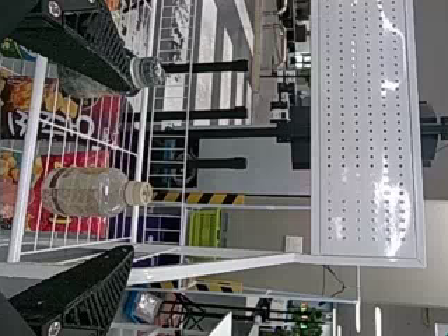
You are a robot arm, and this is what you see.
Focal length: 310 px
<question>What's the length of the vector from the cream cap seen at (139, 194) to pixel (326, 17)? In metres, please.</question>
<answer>0.486 metres.</answer>
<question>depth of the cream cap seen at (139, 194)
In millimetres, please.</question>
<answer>387 millimetres.</answer>
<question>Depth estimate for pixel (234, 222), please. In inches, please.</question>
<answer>89.3 inches.</answer>
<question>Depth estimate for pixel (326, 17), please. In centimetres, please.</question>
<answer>57.6 centimetres.</answer>
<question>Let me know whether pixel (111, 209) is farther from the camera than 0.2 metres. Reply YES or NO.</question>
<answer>YES.</answer>
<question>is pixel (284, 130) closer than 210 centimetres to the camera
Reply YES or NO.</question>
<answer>YES.</answer>
